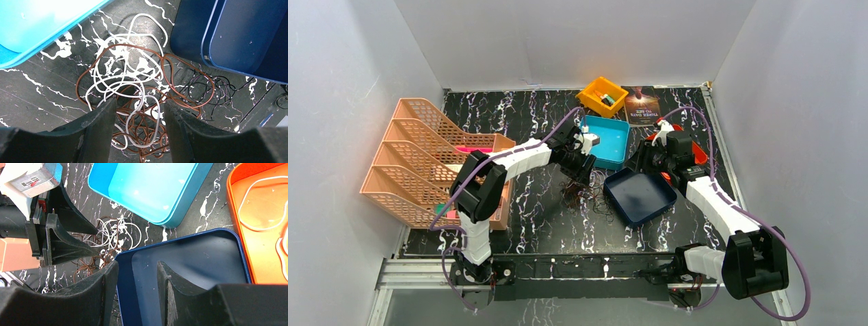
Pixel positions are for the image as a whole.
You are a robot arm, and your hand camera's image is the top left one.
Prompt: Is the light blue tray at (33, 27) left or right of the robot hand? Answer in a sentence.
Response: With respect to the fingers, the light blue tray at (33, 27) is located on the left.

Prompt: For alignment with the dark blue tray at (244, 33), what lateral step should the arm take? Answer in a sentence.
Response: Taken left-right from the claw, the dark blue tray at (244, 33) is located 15.0 cm to the right.

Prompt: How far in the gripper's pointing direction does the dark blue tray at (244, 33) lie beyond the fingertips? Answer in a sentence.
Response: The gripper's remaining advance to be level with the dark blue tray at (244, 33) is 10.6 cm.

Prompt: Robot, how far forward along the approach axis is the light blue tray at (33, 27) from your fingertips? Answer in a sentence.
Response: Measured along the approach axis, the fingertips are short of the light blue tray at (33, 27) by 3.2 cm.

